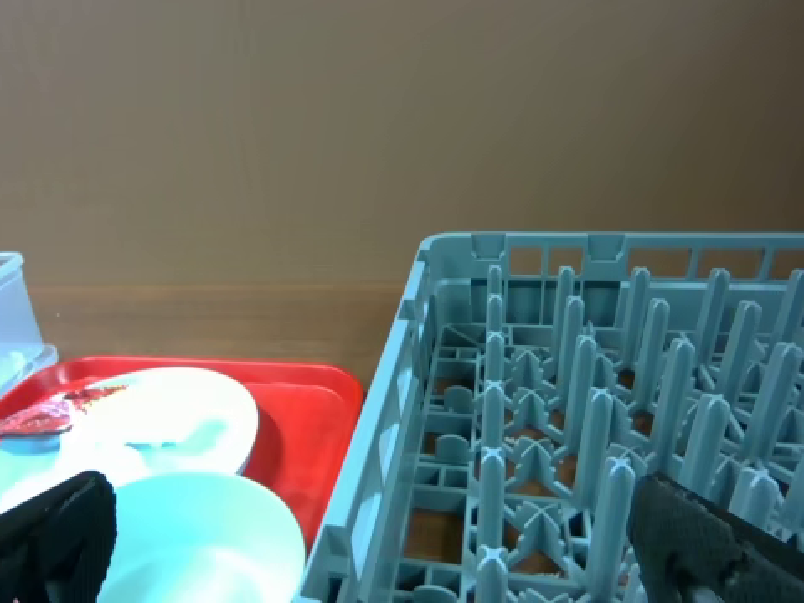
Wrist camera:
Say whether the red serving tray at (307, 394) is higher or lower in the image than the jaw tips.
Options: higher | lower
higher
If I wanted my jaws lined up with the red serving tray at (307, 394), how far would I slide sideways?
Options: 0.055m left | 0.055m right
0.055m left
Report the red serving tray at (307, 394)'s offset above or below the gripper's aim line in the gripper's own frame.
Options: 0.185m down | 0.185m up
0.185m down
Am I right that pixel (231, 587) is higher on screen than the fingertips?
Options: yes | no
no
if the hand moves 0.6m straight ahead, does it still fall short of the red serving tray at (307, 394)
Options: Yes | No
No
